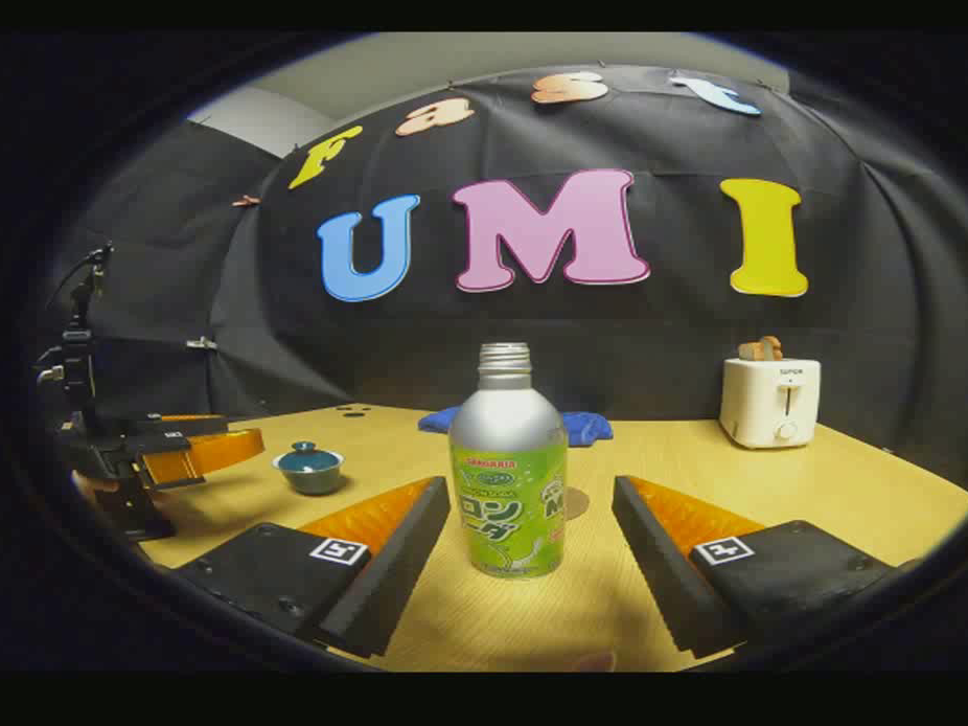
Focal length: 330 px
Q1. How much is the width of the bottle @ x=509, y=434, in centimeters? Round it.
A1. About 7 centimeters.

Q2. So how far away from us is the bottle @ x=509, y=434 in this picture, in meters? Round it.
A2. The depth is 0.18 meters.

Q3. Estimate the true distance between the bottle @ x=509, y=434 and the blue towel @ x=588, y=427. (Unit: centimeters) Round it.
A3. I get 41 centimeters.

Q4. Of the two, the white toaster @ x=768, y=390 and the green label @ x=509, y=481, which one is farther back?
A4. Probably the white toaster.

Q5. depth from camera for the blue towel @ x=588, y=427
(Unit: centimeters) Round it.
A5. It's about 57 centimeters away.

